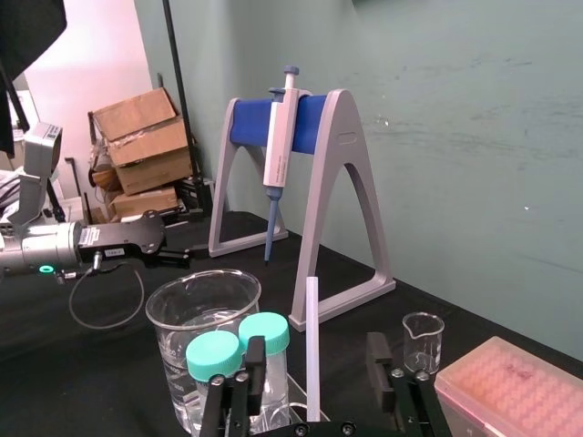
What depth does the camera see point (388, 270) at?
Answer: About 50.0cm.
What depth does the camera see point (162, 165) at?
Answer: About 180.5cm.
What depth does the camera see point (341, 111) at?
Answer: About 38.7cm.
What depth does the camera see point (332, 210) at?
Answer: About 106.7cm.
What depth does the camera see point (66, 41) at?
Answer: About 212.0cm.
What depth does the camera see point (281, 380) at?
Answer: About 24.9cm.
